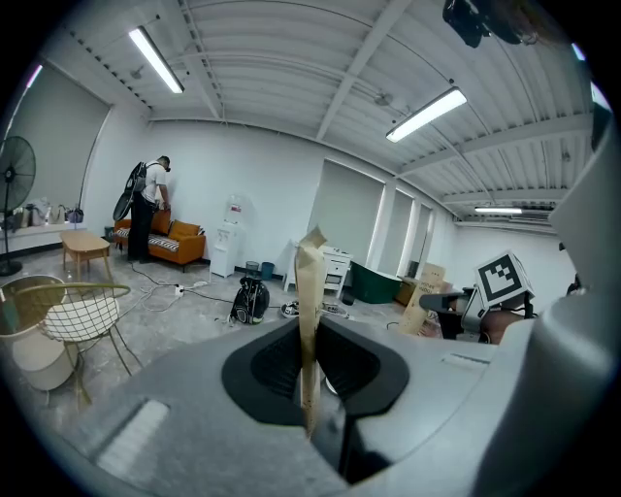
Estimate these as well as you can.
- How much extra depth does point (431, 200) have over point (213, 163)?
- 1.14 m
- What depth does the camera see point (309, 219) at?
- 2.77 m
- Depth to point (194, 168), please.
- 2.16 m
